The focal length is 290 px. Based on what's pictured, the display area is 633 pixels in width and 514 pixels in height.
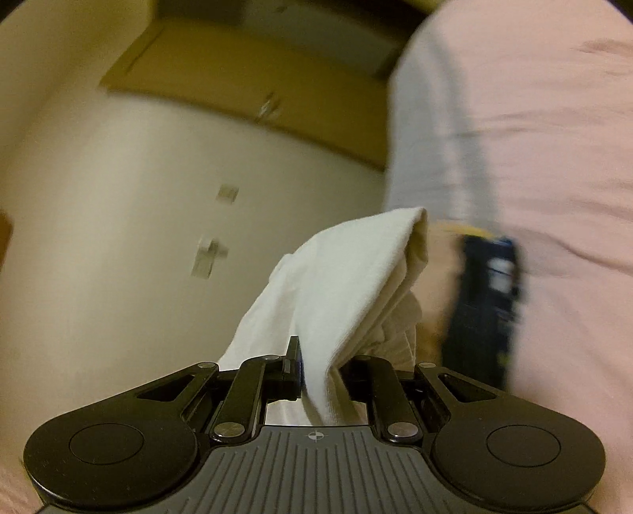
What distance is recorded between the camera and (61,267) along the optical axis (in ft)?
3.37

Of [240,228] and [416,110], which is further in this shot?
[240,228]

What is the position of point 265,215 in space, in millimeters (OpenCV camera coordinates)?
(-242, -284, 1424)

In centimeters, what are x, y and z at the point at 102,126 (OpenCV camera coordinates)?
(-116.5, -80.6, 115.5)

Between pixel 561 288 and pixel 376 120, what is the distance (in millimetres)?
1717

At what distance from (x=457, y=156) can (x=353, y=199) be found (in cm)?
111.6

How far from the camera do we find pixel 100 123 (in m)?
1.15

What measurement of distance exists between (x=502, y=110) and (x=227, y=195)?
1244mm

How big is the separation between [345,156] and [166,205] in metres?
1.03

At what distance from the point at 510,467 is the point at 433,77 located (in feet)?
2.76

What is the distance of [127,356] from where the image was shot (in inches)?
43.43

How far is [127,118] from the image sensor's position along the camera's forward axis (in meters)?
1.21

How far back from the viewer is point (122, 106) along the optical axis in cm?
120.4

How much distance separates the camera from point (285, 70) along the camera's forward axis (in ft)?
4.96

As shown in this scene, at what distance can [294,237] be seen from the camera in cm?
146.8

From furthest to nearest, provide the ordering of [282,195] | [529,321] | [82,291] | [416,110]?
[282,195] > [82,291] > [416,110] > [529,321]

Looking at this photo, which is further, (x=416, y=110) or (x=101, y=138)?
(x=101, y=138)

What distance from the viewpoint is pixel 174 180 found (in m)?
1.28

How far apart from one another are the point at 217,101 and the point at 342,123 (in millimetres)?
733

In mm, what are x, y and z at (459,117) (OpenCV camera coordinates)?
(311, -334, 512)

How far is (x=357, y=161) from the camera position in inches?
65.27

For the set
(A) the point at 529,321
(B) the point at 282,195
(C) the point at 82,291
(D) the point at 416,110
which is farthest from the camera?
(B) the point at 282,195
